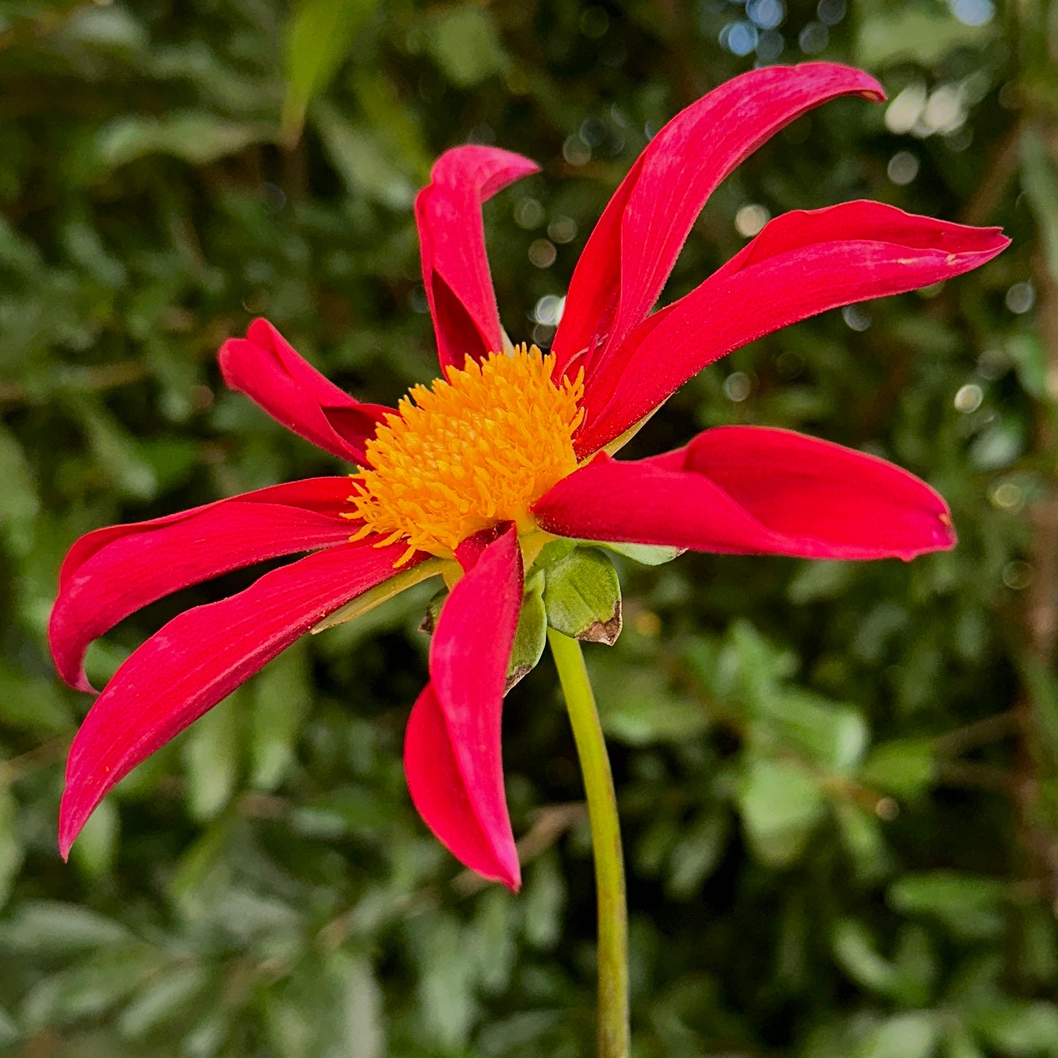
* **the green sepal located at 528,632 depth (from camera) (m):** 0.136
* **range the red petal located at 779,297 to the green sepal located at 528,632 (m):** 0.037
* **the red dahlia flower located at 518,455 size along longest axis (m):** 0.100
